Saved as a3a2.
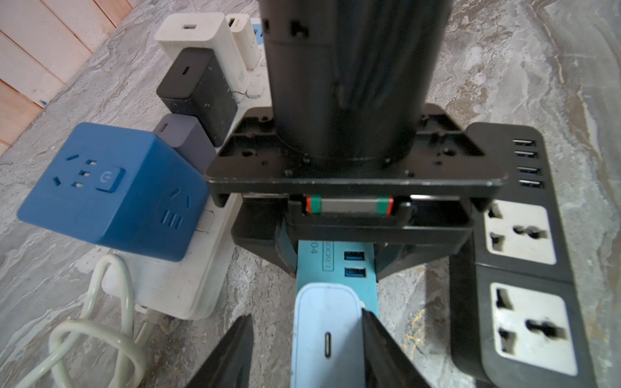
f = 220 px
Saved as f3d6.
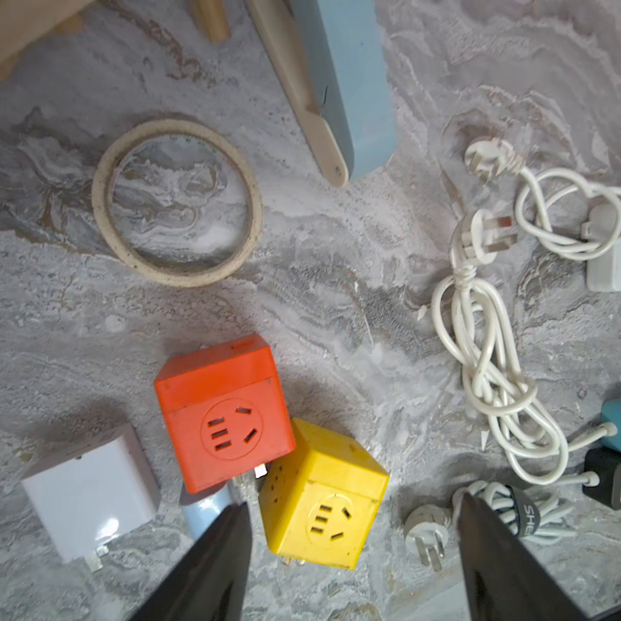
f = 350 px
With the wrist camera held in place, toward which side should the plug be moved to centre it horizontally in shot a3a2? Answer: right
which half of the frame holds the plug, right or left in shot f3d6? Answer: right
